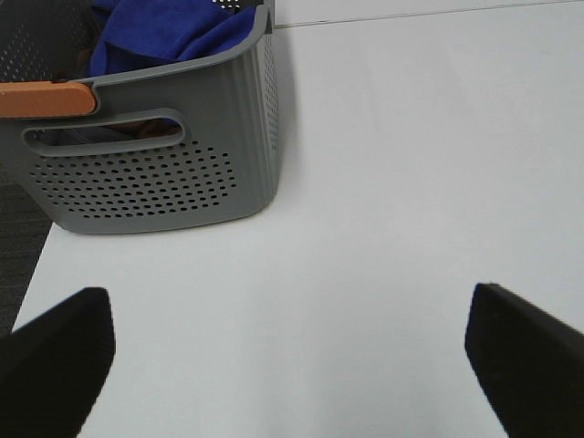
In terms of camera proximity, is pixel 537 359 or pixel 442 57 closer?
pixel 537 359

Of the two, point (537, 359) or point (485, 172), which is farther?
point (485, 172)

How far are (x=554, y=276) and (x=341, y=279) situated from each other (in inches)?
7.15

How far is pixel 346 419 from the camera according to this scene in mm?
331

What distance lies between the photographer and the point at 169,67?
304 mm

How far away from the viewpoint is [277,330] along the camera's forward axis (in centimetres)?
37.9

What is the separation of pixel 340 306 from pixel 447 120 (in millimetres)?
271

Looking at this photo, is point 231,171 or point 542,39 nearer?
point 231,171

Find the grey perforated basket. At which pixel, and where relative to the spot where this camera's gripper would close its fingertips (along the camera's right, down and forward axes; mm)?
(137, 182), offset (-132, -46, 268)

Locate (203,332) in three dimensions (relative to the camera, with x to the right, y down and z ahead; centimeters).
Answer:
(-7.4, 11.3, 38.3)

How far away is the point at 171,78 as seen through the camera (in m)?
0.31

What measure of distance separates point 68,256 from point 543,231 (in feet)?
1.49

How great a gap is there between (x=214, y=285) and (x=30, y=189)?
0.18 meters

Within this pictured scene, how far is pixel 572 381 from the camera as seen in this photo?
8.2 cm

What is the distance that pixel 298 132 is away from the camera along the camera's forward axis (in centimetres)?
53.6

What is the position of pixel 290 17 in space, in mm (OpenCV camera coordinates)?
(0, -285, 711)

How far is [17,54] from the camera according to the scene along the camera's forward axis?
457mm

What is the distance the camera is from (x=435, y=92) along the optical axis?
0.56 m
